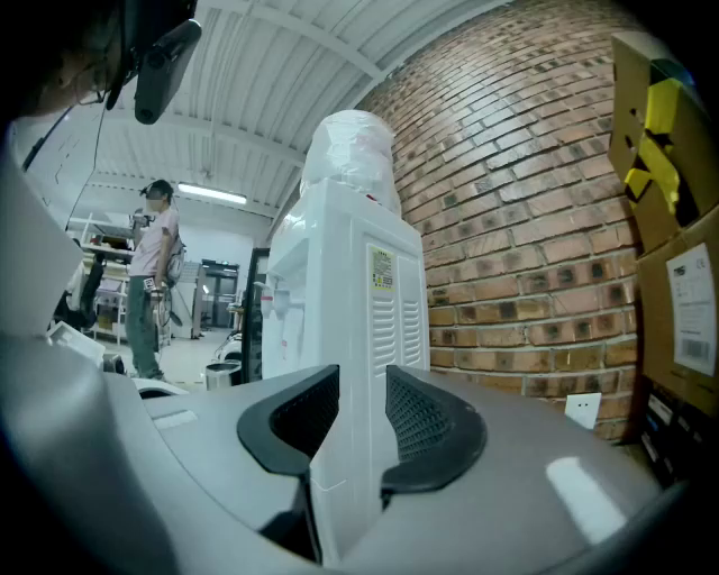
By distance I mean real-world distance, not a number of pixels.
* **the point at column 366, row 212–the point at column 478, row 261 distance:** 337 mm.
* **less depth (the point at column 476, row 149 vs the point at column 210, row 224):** The point at column 476, row 149.
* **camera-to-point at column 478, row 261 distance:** 403 mm.
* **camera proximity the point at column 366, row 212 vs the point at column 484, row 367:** The point at column 366, row 212.
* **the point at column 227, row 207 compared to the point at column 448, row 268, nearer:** The point at column 448, row 268.
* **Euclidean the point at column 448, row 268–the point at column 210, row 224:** 4394 mm.
